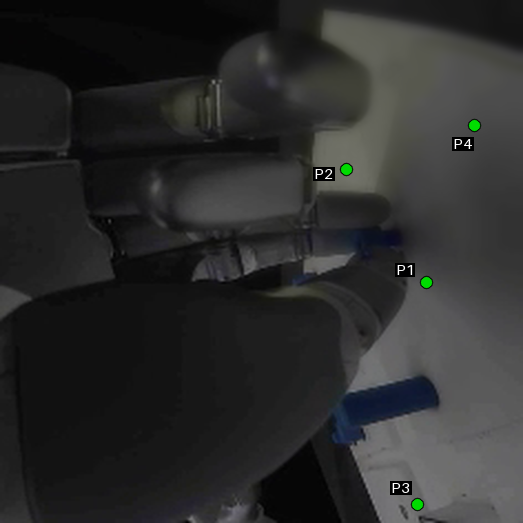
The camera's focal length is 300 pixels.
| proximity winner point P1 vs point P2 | point P1 |
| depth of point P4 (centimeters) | 7 |
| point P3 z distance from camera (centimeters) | 15 |
